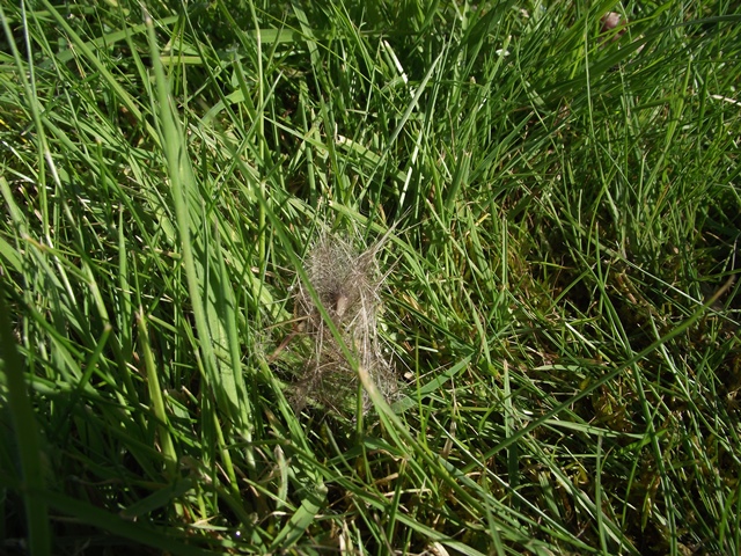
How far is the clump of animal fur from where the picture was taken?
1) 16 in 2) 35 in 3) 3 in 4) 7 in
1) 16 in

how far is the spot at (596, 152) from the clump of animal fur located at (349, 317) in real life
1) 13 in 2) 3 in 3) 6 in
3) 6 in

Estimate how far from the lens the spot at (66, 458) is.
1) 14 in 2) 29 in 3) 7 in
1) 14 in

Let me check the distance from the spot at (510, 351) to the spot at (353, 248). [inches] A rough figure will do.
3 in

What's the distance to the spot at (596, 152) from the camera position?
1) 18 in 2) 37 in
1) 18 in

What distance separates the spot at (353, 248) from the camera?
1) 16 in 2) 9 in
1) 16 in

